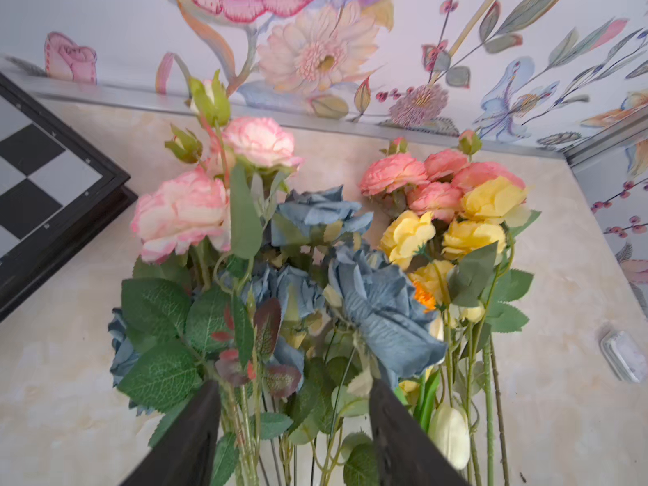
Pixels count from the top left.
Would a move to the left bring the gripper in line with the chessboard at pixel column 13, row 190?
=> yes
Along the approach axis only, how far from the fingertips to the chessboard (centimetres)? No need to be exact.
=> 14
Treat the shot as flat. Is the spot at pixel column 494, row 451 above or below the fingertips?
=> below
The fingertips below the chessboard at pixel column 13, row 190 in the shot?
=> yes
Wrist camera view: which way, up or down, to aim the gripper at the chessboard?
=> up
